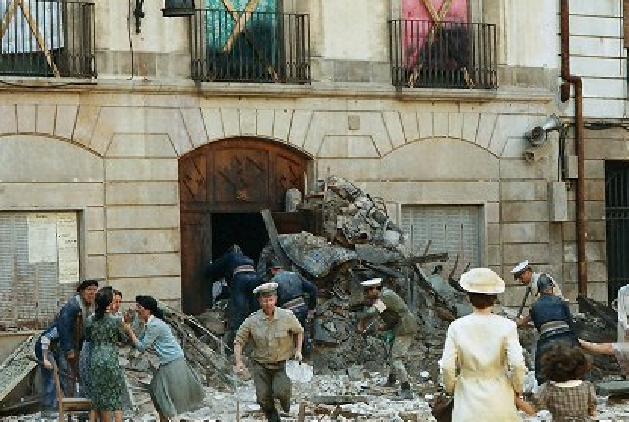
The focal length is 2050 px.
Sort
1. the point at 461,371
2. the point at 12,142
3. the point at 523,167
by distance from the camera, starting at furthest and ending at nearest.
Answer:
the point at 523,167
the point at 12,142
the point at 461,371

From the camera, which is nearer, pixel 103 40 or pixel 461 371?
pixel 461 371

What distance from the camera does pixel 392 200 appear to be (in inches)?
1193

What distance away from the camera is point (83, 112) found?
2740 cm

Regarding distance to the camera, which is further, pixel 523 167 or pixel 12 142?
pixel 523 167

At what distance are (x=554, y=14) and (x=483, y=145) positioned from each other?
248 cm

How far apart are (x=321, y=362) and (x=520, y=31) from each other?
7.29 metres

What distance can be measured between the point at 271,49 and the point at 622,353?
814 centimetres

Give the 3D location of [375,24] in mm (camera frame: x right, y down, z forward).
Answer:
(898, -2727, 30075)

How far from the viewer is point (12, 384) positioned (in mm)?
23915

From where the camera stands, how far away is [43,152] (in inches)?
1067

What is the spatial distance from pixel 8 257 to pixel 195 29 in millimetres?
4193

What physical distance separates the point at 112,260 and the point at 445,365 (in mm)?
15593

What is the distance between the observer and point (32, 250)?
27.2 m

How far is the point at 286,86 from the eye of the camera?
28898 mm

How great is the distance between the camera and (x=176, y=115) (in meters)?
28.3

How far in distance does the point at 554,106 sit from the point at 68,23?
28.3 ft

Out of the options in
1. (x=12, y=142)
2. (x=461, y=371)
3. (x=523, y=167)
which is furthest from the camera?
(x=523, y=167)

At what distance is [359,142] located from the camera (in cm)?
2995

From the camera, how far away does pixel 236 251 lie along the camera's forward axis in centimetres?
2817

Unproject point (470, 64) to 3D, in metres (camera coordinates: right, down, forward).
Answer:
(2.37, -2.22, 31.08)

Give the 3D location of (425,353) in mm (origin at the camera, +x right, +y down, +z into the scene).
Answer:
(1468, 1877, 27002)
